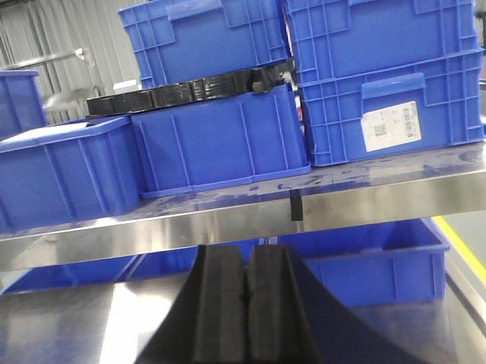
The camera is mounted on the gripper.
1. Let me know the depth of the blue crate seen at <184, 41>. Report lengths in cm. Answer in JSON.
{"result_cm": 73.5}
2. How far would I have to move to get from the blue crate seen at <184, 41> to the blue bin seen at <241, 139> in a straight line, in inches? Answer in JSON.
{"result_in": 8.9}
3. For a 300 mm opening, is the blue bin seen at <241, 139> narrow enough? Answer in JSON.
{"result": true}
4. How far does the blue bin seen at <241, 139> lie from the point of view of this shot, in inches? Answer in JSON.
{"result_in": 27.4}
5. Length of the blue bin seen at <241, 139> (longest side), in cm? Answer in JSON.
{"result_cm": 30.5}
